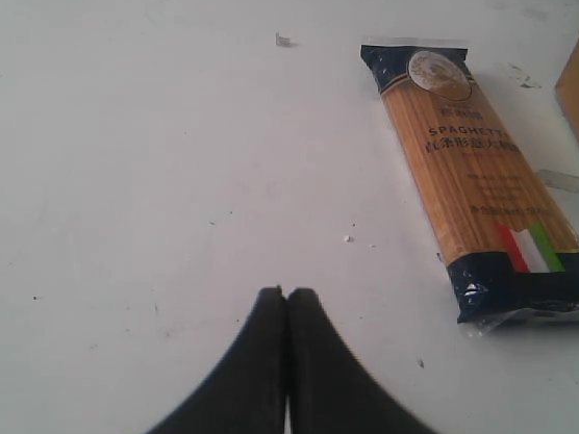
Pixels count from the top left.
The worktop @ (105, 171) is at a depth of 38cm.
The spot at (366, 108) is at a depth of 48cm.
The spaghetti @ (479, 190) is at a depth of 35cm.
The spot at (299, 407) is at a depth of 8cm.
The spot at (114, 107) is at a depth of 44cm.
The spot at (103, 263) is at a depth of 32cm.
